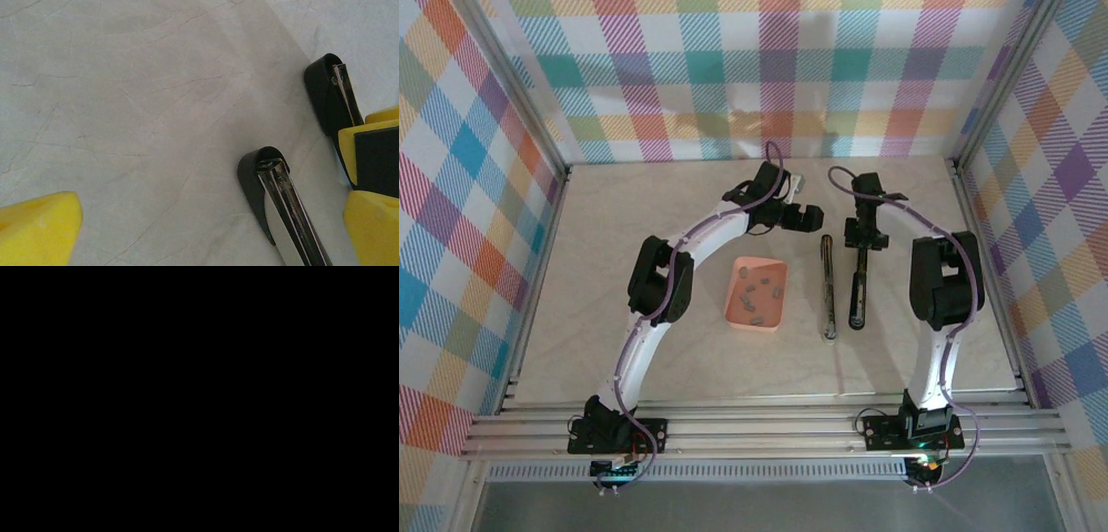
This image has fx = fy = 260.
Operator: Checking: how far is the rail near (288, 206) from my camera right now, in inches? Just the number.
Robot: 6.5
Operator: left/right + up/down from the tool axis to the rail near (288, 206)
I need it in inches. Just the number. Positive means right and up.
Robot: [1.9, -2.2]
